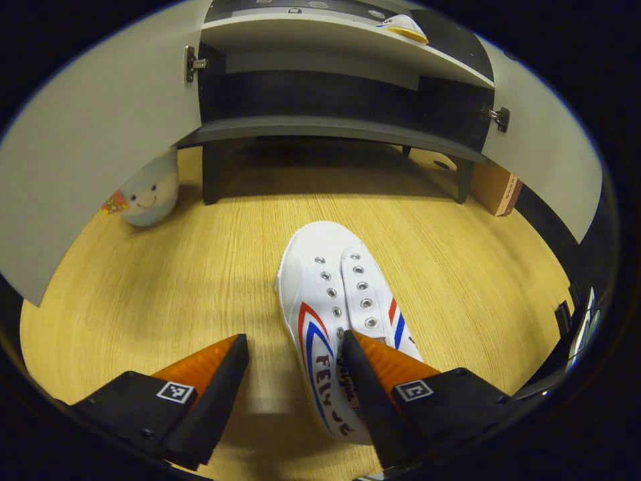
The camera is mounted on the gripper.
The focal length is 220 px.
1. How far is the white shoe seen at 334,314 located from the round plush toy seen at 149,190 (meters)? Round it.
0.26 metres.
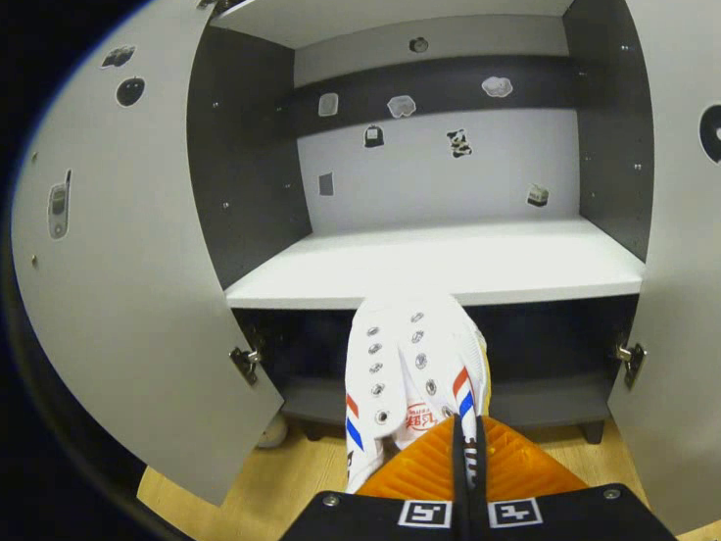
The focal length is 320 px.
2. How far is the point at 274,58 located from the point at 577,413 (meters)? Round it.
0.75 metres.
